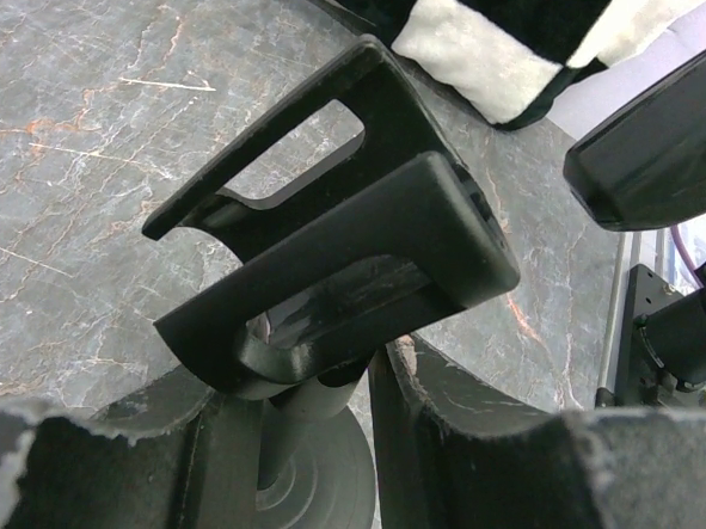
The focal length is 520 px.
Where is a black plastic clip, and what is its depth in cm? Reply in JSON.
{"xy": [370, 248], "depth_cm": 6.7}
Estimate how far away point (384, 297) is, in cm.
7.7
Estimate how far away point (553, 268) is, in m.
0.447
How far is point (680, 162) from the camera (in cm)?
7.7
